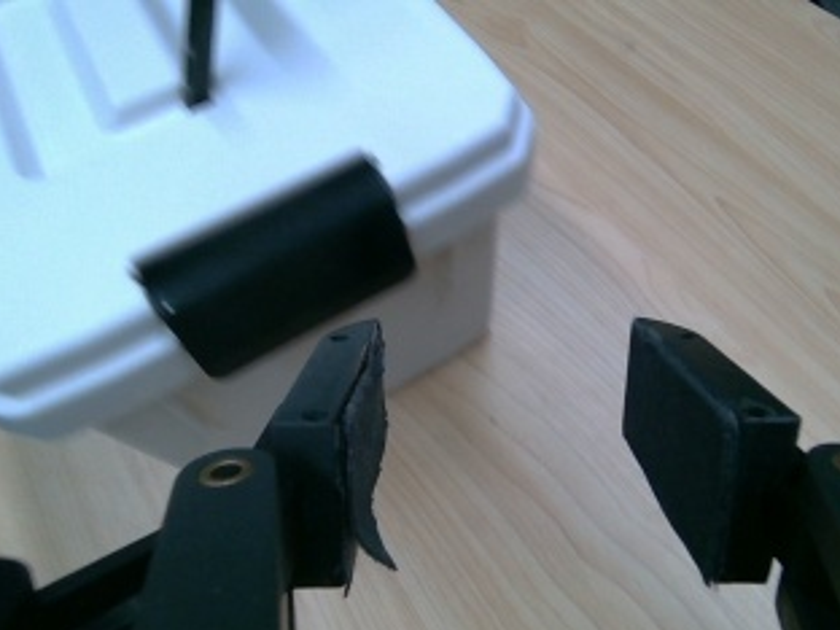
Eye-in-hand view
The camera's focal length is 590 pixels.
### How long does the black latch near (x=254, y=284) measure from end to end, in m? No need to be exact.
0.07

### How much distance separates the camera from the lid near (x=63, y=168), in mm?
170

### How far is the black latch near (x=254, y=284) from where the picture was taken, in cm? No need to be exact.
15

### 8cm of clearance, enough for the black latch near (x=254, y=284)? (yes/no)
Yes

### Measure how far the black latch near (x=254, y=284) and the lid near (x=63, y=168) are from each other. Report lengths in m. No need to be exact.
0.07

